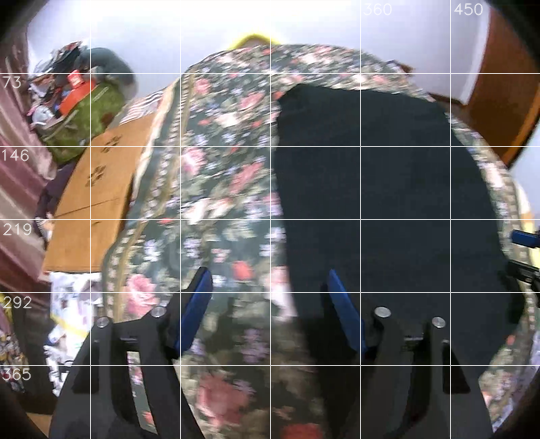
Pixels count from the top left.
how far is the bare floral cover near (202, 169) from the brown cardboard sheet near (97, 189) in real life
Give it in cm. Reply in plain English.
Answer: The real-world distance between the brown cardboard sheet near (97, 189) and the bare floral cover near (202, 169) is approximately 30.5 cm.
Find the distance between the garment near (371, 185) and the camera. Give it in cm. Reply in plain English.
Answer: The garment near (371, 185) has a depth from the camera of 17.9 cm.
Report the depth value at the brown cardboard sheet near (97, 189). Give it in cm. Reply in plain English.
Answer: Along the camera's viewing axis, the brown cardboard sheet near (97, 189) is 38.0 cm out.
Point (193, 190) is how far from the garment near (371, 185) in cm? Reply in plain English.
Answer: The vector from the garment near (371, 185) to point (193, 190) has a length of 28.5 cm.
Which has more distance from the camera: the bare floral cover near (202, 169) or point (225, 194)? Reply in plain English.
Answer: Looking at point (225, 194) and the bare floral cover near (202, 169), the one further back is the bare floral cover near (202, 169).
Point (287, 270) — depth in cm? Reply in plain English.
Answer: The distance between the lens and point (287, 270) is 17.3 cm.
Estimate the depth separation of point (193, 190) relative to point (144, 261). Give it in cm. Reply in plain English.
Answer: Depth-wise, point (193, 190) exceeds point (144, 261) by 12.3 cm.
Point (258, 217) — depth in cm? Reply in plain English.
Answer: The z-distance from the camera to point (258, 217) is 21.0 cm.
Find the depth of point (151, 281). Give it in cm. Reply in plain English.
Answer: The distance from the camera to point (151, 281) is 21.3 cm.
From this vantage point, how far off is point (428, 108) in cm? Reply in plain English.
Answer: From where the picture was taken, point (428, 108) is about 22.0 cm away.
